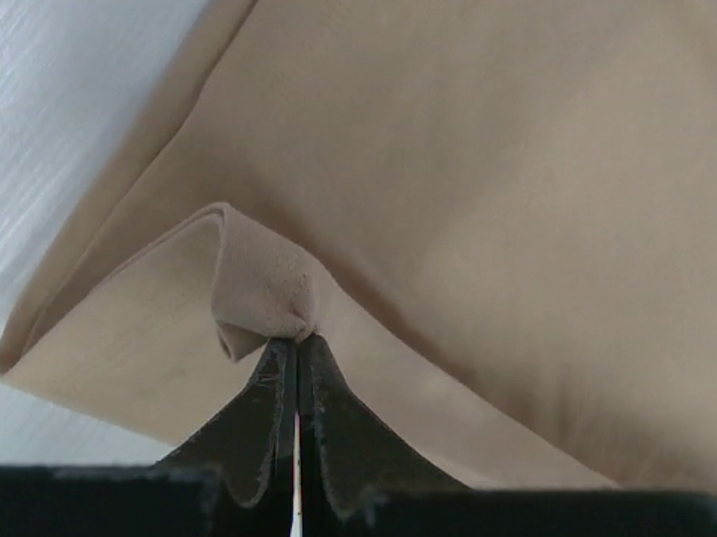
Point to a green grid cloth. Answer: I can't spot any green grid cloth.
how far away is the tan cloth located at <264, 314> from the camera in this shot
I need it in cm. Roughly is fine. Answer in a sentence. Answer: As far as I can tell, the tan cloth located at <264, 314> is 15 centimetres from the camera.
